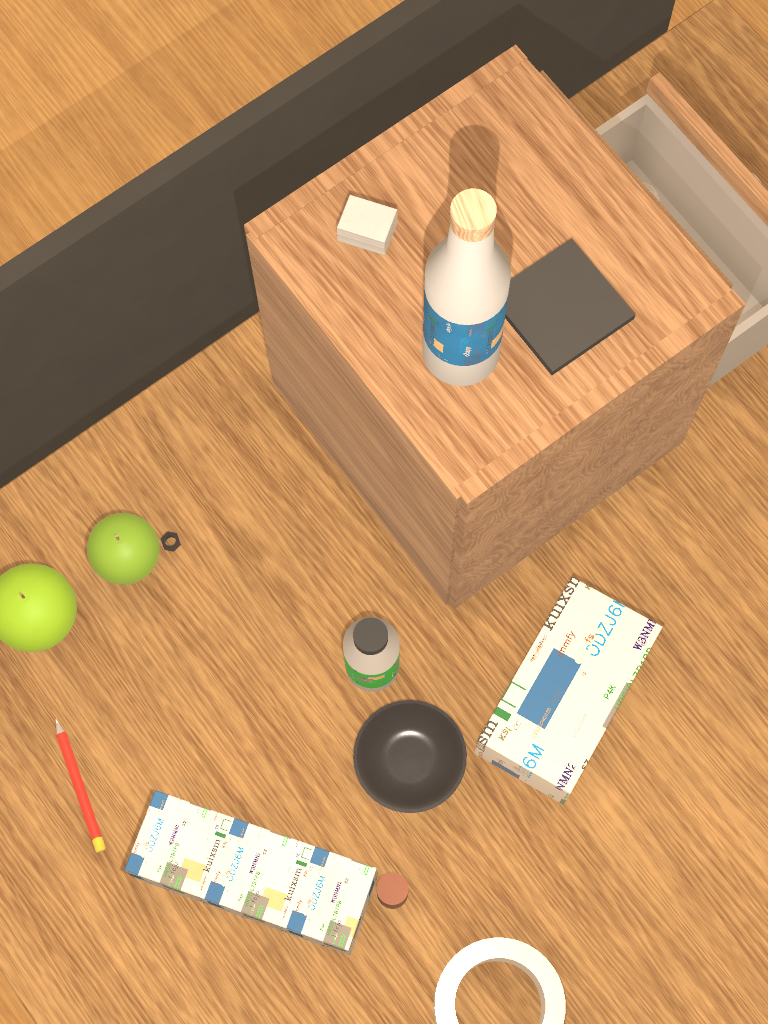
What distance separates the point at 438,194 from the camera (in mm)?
1382

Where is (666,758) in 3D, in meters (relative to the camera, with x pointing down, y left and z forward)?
(0.222, -0.254, 1.558)

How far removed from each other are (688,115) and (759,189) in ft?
0.32

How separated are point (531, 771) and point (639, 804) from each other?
121 mm

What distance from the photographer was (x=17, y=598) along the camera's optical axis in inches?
60.32

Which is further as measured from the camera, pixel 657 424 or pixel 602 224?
pixel 657 424

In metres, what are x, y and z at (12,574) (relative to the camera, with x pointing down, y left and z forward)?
(0.056, 0.332, 1.547)

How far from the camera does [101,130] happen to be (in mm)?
2504

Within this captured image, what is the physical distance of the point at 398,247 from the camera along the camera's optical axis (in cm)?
136.8

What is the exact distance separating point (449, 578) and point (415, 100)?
1.625ft

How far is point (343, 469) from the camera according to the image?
5.349 ft

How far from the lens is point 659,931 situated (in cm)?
151.2

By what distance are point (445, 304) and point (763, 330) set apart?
0.50 m

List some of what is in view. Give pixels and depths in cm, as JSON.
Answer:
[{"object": "bottle", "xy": [466, 294], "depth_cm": 118.7}, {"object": "pen", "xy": [80, 789], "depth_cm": 154.5}]

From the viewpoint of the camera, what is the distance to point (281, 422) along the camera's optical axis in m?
1.66

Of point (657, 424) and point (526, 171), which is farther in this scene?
point (657, 424)

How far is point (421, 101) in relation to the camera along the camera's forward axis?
1.71 meters

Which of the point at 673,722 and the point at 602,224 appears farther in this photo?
the point at 673,722
